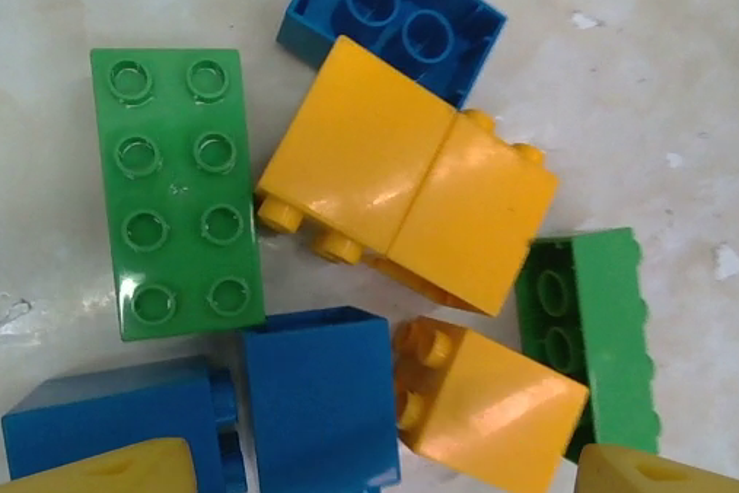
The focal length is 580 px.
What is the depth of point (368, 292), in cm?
16.0
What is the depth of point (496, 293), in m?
0.136
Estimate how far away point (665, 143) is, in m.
0.190
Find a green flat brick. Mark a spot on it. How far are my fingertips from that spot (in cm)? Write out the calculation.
Where the fingertips would meet: pixel (386, 470), depth ~ 9.4 cm
Green flat brick: pixel (175, 191), depth ~ 12.5 cm
Forward = object depth - fingertip depth = 12.5 - 9.4 = 3.1 cm
Right of the fingertips ~ -4.6 cm
Down from the fingertips ~ -4.9 cm
Distance = sqrt(forward**2 + right**2 + down**2) = sqrt(3.1**2 + (-4.6)**2 + (-4.9)**2) = 7.4 cm
